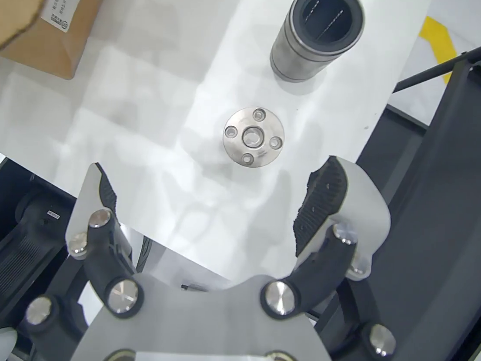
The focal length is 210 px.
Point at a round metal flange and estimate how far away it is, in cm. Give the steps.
Pixel: (254, 133)
Endpoints: (222, 137), (284, 137)
Size in pixels = 284 − 222 = 62 px
Physical size ≈ 6.1 cm
Depth = focal length × physical size / size in pixels = 210 × 6.1 / 62 = 20.7 cm
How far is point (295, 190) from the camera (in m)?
0.21
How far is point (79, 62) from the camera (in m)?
0.23
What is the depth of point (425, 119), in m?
0.77
